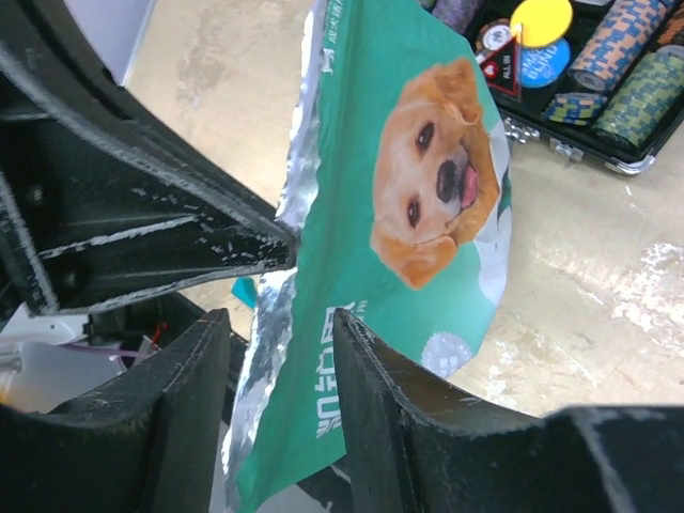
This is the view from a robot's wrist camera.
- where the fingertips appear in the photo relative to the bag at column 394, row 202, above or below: Below.
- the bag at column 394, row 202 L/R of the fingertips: Right.
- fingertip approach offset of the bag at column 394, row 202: 3 in.
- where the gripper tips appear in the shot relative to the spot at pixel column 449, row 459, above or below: Above.
